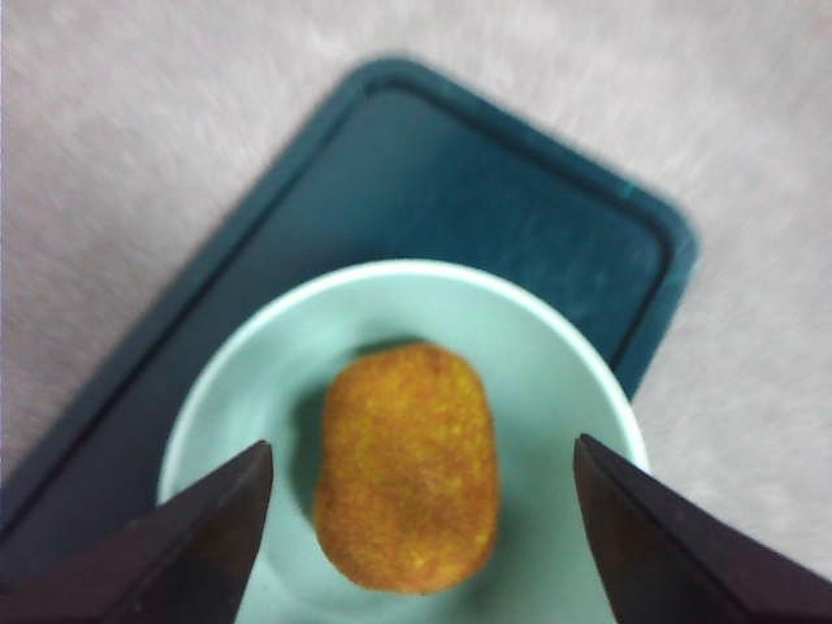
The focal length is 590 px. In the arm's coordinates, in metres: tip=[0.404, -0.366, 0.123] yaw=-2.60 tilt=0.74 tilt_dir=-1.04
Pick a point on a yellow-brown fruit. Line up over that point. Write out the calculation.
Yellow-brown fruit: at (410, 464)
Spot straight below the gripper: (428, 476)
Offset right in the picture ≈ -0.005 m
Offset up in the picture ≈ 0.003 m
Picture right, in the arm's axes = (cos(yaw), sin(yaw)) = (cos(-2.60), sin(-2.60)) = (-0.857, -0.516)
Picture up, in the arm's axes = (-sin(yaw), cos(yaw)) = (0.516, -0.857)
Move = offset right × picture right + offset up × picture up = -0.005 × (-0.857, -0.516) + 0.003 × (0.516, -0.857) = (0.006, 0.000) m
Goal = tip + move = (0.404, -0.366) + (0.006, 0.000) = (0.410, -0.366) m
Length of the move = √(0.006² + 0.000²) = 0.006 m
Lined up before the move (within 0.02 m)? 0.006 < 0.02, so yes
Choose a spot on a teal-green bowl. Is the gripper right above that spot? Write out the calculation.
Teal-green bowl: at (252, 371)
Spot straight below the gripper: (428, 476)
Offset right in the picture ≈ -0.050 m
Offset up in the picture ≈ 0.030 m
Picture right, in the arm's axes = (cos(yaw), sin(yaw)) = (cos(-2.60), sin(-2.60)) = (-0.857, -0.516)
Picture up, in the arm's axes = (-sin(yaw), cos(yaw)) = (0.516, -0.857)
Move = offset right × picture right + offset up × picture up = -0.050 × (-0.857, -0.516) + 0.030 × (0.516, -0.857) = (0.058, 0.000) m
Goal = tip + move = (0.404, -0.366) + (0.058, 0.000) = (0.462, -0.366) m
Length of the move = √(0.058² + 0.000²) = 0.058 m
Lined up (within 0.02 m)? 0.058 ≥ 0.02, so no
